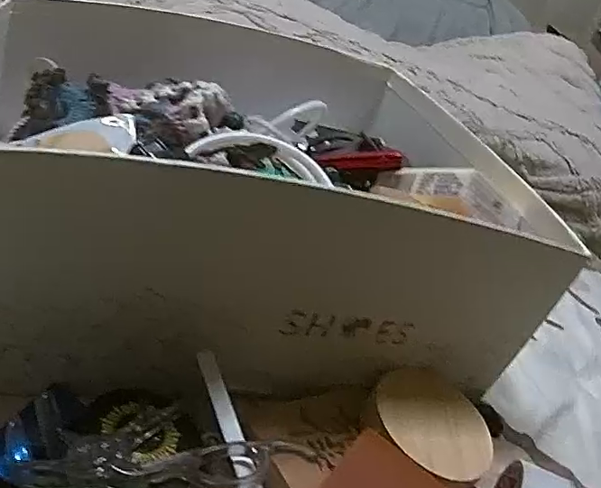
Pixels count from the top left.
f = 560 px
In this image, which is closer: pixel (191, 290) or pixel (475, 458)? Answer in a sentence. Between pixel (191, 290) and pixel (475, 458), the one that comes first in depth is pixel (191, 290).
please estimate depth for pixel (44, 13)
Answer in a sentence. The scene depth at pixel (44, 13) is 34.4 centimetres.
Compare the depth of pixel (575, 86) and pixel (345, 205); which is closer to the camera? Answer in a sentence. Between pixel (575, 86) and pixel (345, 205), the one that comes first in depth is pixel (345, 205).
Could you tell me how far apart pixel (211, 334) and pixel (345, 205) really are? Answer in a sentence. Pixel (345, 205) lies at a distance from pixel (211, 334) of about 7.3 centimetres.
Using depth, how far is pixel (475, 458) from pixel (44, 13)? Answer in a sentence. The segment joining pixel (475, 458) and pixel (44, 13) has a length of 38.5 centimetres.
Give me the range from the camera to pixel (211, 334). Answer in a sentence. The z-distance from the camera to pixel (211, 334) is 21.6 centimetres.
